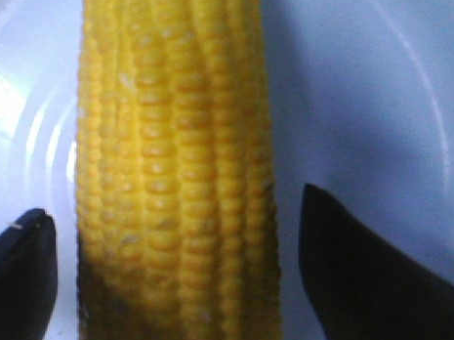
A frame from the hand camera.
In comparison with the plate at [377, 34], is the corn positioned left or right in the photo? left
The corn is the goal: which vertical direction on screen gets the plate at [377, 34] there? down
Which is true of the plate at [377, 34] compared with the corn: it is farther from the camera, or it is closer to the camera? farther
